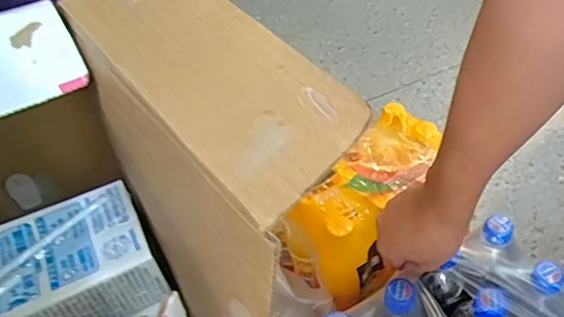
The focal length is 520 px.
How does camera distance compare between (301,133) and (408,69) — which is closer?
(301,133)

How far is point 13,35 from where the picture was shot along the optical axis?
27.7 cm

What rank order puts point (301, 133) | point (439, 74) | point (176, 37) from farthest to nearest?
point (439, 74), point (176, 37), point (301, 133)

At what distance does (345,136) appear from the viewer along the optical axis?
18.4 centimetres

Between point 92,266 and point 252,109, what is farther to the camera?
point 92,266

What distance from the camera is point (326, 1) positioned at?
1342mm

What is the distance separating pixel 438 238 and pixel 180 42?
28.4 cm

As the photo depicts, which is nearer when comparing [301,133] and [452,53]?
[301,133]

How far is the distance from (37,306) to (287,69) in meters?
0.18

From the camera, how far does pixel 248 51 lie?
0.731 ft

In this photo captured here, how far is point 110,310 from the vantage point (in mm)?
300

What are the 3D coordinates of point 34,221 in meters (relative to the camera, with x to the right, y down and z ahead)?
(-0.135, 0.035, 0.313)

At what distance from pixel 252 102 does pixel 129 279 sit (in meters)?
0.14

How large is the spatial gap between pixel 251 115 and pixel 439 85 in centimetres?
94.6

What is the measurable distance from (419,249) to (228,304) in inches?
9.85

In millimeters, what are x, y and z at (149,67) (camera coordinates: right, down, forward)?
(-56, -40, 236)

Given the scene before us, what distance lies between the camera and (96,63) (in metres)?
0.28

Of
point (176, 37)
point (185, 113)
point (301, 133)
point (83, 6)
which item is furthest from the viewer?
point (83, 6)

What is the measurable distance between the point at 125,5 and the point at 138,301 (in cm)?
15.9

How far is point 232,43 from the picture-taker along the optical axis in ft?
0.75

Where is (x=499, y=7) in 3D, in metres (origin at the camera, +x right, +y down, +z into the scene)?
(0.135, -0.094, 0.308)

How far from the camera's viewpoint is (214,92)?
217 mm

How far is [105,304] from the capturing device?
0.30 m
